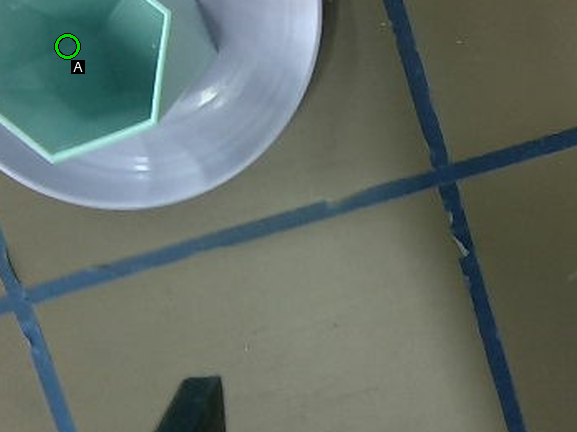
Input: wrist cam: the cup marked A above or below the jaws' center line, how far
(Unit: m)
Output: I'd say 0.066m up.
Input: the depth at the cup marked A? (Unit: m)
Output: About 0.369m from the camera.
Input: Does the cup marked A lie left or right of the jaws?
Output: Looks like left.
